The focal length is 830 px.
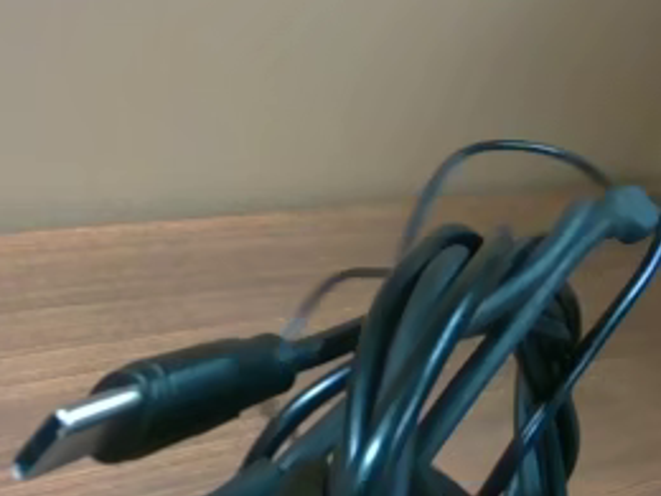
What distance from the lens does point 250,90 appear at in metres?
0.711

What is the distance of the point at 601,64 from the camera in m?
0.872

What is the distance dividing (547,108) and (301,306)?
1.245 ft

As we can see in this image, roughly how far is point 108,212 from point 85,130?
8.7 cm

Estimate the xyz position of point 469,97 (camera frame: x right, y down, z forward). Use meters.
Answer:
(0.141, -0.152, 0.823)

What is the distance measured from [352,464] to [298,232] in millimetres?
688

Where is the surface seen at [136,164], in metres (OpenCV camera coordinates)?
(-0.166, -0.072, 0.710)

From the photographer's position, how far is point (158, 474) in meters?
0.533

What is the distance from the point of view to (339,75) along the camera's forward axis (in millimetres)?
739

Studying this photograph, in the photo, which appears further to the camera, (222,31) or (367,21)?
(367,21)

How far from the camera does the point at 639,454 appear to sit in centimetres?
63.7

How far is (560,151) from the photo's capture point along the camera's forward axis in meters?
0.929

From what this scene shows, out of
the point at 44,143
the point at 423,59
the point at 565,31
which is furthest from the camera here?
the point at 565,31

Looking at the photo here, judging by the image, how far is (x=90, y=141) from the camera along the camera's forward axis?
2.226 feet

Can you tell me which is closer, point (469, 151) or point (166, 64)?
point (166, 64)

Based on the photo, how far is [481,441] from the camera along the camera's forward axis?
0.607 meters

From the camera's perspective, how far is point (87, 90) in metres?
0.648

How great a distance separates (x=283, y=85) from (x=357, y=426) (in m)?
0.654

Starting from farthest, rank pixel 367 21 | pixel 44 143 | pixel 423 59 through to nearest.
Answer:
pixel 423 59, pixel 367 21, pixel 44 143

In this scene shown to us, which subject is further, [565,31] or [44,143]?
[565,31]

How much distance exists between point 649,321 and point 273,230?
36.9cm

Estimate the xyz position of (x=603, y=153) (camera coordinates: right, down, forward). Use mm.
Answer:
(328, -113, 970)

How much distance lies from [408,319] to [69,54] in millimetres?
580
